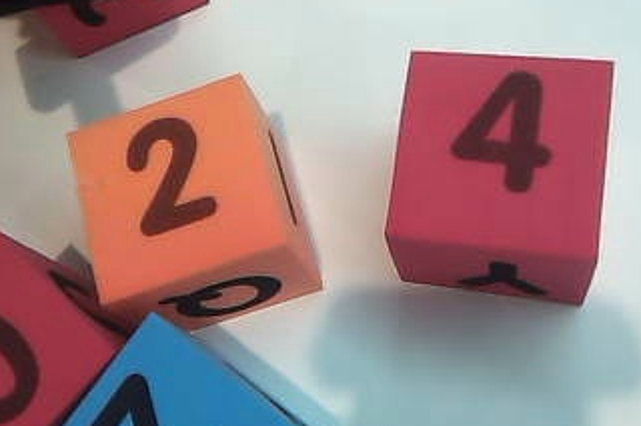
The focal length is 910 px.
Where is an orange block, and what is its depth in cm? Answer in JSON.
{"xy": [193, 217], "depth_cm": 23.1}
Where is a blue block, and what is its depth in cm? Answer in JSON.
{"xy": [165, 397], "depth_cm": 21.6}
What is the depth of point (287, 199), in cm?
25.3
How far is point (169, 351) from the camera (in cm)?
22.0
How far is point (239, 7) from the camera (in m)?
0.310
